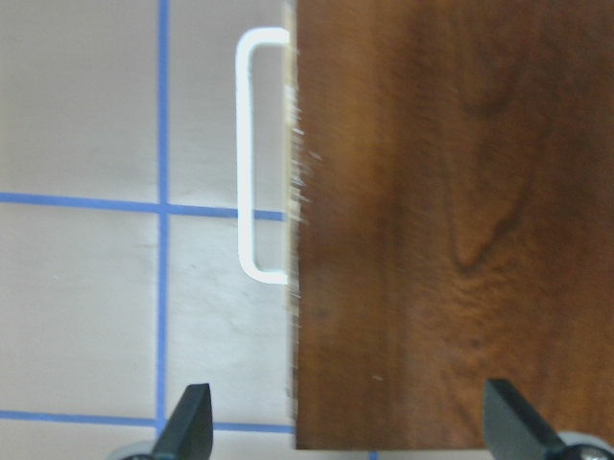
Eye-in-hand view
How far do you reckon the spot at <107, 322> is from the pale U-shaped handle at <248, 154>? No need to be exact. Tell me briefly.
About 23cm, straight-line.
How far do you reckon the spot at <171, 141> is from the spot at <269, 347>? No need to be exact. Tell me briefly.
About 24cm, straight-line.
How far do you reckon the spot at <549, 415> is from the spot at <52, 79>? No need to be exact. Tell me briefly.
About 52cm, straight-line.
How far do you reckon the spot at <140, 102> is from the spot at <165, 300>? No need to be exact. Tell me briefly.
About 20cm, straight-line.
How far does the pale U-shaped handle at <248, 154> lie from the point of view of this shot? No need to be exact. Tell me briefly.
Its depth is about 46cm.
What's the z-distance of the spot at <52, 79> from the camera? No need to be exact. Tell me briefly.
44cm from the camera.
